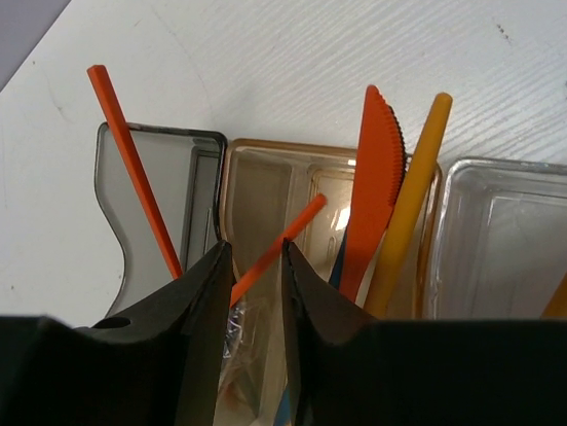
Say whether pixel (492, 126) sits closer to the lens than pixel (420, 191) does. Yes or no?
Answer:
no
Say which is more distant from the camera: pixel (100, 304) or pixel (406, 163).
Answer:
pixel (100, 304)
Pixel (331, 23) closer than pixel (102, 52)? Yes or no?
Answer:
yes
